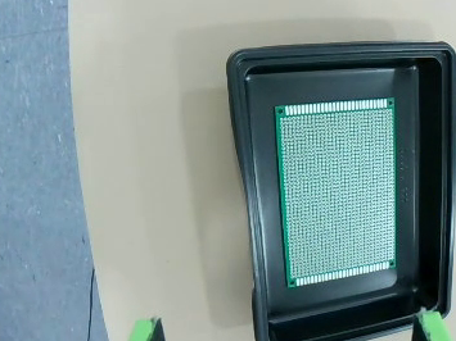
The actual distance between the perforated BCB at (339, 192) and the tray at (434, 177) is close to 6.3 cm.
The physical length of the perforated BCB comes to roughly 11.9 cm.
